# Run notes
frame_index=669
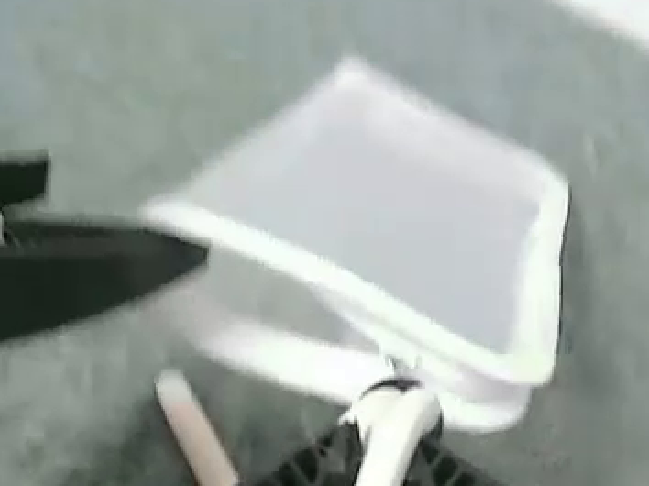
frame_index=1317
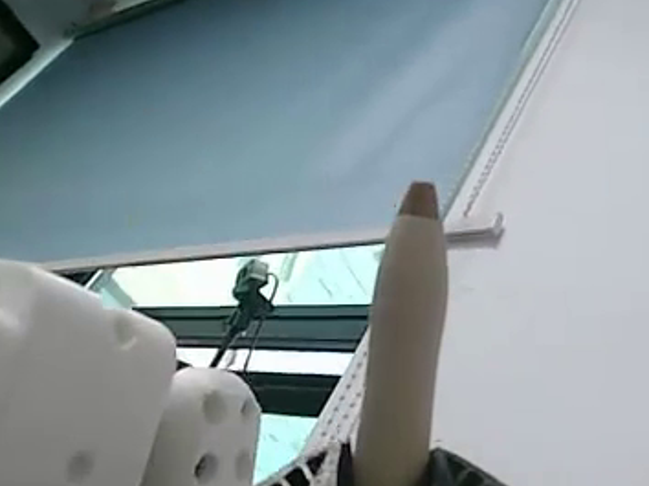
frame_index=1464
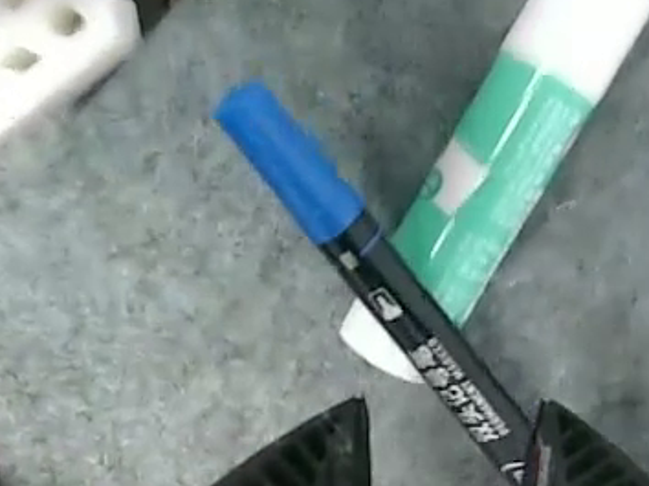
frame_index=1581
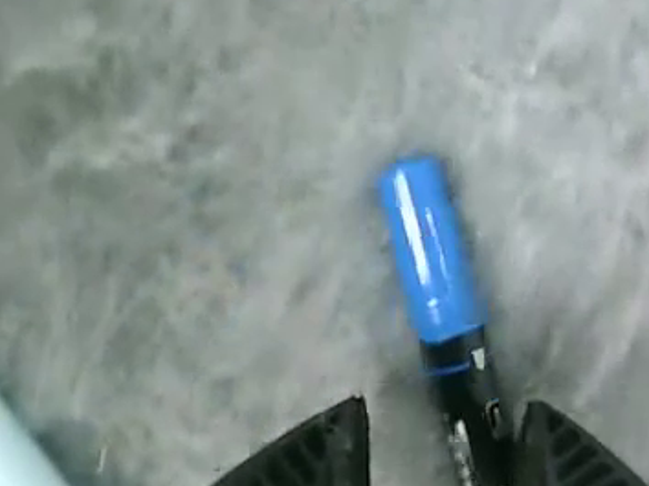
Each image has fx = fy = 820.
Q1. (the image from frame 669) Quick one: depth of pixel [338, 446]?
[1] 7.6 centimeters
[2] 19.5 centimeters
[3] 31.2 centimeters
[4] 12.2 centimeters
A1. 4

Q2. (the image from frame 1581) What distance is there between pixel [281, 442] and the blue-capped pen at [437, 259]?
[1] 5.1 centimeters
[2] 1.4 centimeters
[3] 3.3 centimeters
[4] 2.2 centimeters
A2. 3

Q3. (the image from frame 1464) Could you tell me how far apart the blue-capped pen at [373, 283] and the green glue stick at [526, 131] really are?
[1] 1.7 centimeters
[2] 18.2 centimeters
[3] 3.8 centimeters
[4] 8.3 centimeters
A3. 3

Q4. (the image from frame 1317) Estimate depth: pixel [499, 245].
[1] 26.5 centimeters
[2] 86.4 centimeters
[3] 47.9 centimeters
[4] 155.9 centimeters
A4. 2

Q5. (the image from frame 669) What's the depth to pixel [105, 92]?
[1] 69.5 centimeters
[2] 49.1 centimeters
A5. 2

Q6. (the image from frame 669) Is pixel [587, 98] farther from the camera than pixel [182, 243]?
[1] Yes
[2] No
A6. 1

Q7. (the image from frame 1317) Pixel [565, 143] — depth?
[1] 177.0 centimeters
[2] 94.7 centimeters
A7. 2

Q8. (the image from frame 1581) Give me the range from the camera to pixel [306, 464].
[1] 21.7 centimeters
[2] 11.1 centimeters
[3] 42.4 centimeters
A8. 2

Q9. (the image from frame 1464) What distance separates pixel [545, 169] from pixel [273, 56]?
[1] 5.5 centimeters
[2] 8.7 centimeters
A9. 1

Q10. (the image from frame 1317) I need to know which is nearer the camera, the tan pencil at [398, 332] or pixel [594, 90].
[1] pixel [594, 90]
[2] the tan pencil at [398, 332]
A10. 2

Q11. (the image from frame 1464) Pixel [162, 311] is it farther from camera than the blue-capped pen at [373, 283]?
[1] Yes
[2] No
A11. 1

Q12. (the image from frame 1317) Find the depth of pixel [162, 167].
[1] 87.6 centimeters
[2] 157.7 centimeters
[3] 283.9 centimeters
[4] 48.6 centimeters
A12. 2

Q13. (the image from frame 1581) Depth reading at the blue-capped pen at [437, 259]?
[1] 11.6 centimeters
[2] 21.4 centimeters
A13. 1

